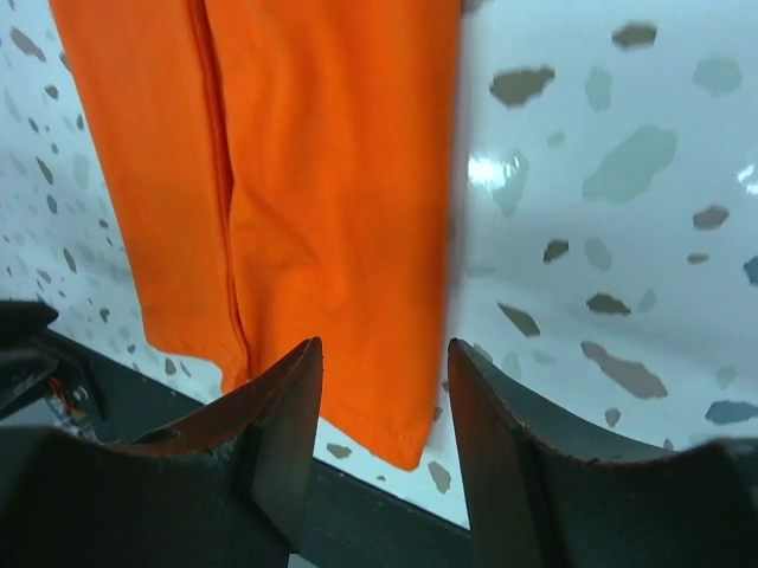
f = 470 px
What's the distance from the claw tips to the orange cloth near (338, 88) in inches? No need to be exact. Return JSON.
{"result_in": 4}
